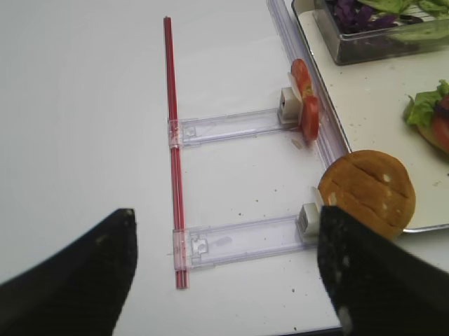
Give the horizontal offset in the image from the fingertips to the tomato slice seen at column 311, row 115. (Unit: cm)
right by 8.8 centimetres
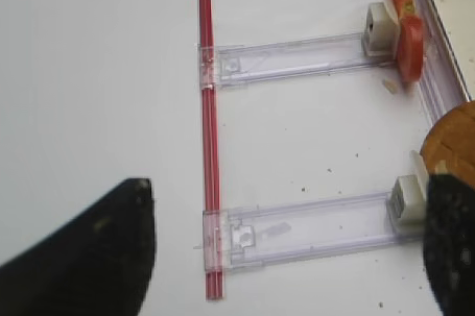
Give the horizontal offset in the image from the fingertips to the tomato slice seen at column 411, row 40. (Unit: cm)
right by 8.6 centimetres
